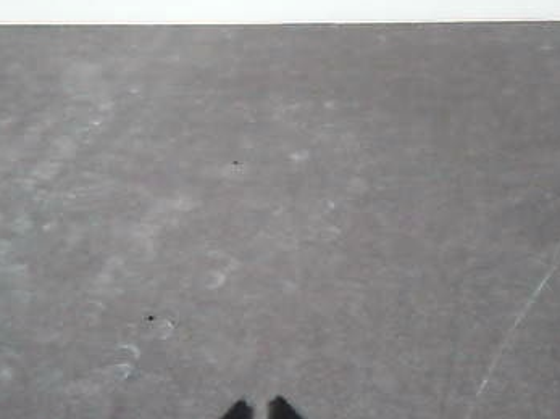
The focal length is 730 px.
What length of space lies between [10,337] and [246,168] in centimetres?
18.8

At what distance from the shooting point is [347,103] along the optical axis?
537 millimetres

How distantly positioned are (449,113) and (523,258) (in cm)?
18.0

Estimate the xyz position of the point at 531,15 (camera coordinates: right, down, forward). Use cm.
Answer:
(22.8, -17.6, 68.3)

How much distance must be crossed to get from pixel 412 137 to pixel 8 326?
0.283 m

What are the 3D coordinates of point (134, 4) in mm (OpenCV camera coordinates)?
(-139, -196, 703)

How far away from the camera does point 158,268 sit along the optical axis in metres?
0.363

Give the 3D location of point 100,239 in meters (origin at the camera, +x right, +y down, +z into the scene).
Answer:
(-0.096, 0.016, 0.388)

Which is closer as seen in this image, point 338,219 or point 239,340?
point 239,340

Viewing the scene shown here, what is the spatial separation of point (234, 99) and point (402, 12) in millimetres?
225

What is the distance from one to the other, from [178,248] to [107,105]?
209mm

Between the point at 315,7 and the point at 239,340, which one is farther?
the point at 315,7

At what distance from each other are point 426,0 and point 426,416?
19.51 inches

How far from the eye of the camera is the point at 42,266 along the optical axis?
366 mm

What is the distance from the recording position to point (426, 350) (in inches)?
12.11

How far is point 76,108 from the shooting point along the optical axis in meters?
0.542

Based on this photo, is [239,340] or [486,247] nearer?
[239,340]

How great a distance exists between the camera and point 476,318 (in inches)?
12.81

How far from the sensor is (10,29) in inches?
28.02

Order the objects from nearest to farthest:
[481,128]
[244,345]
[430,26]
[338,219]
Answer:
1. [244,345]
2. [338,219]
3. [481,128]
4. [430,26]

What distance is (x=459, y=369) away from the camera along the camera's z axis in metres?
0.297

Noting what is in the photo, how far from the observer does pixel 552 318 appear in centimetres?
32.4

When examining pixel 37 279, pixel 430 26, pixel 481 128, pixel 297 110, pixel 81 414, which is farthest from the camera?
pixel 430 26
